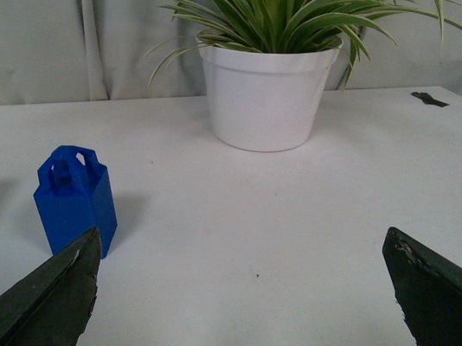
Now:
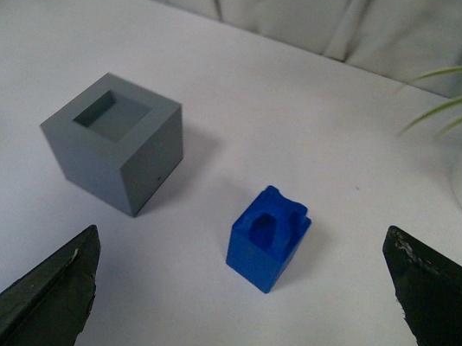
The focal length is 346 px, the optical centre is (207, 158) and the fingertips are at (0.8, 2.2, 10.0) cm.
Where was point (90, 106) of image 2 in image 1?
out of view
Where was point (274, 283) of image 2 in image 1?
[109, 245]
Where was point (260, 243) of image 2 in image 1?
[65, 194]
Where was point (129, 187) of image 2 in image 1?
out of view
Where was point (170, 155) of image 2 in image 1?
out of view
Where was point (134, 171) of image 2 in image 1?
out of view
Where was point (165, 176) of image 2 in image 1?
out of view
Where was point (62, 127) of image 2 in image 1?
out of view
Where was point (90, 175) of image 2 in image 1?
out of view
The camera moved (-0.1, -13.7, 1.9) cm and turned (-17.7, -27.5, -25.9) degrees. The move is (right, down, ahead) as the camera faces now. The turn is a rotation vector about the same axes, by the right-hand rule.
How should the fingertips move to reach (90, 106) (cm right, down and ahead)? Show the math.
In image 1: out of view, so can't triangulate
Depth by eye: about 31.4 cm
Right of the camera = (x - centre x) * depth / focal length = (90 - 207) * 31.4 / 346 = -10.6 cm
Down from the camera = (y - centre y) * depth / focal length = (106 - 158) * 31.4 / 346 = -4.7 cm
From the fingertips = (right, down, depth) - fingertips = (-10.6, -4.7, 31.4) - (0.8, 2.2, 10.0) = (-11.4, -6.9, 21.4) cm
Is that point where the fingertips would close? no
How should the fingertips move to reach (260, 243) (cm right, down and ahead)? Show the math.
In image 1: (65, 194)
Lens distortion: small
With the camera's turn undone = (65, 194) rotated by (17.7, 27.5, 25.9) degrees = (255, 62)
Parallax in y = 62 - 243 = -181 px
Pixels from centre = 62 - 158 = -96 px
Depth = (focal length * move down - pixels from centre * move ahead) / parallax = (346 * (-13.7) - (-96) * 1.9) / (-181) = (-4740.2 - (-182.4)) / (-181) = -4557.8 / (-181) = 25.2 cm
Right of the camera = (x - centre x) * depth / focal length = (260 - 207) * 25.2 / 346 = 3.9 cm
Down from the camera = (y - centre y) * depth / focal length = (243 - 158) * 25.2 / 346 = 6.2 cm
From the fingertips = (right, down, depth) - fingertips = (3.9, 6.2, 25.2) - (0.8, 2.2, 10.0) = (3.1, 4.0, 15.2) cm
Is that point where the fingertips would close? no
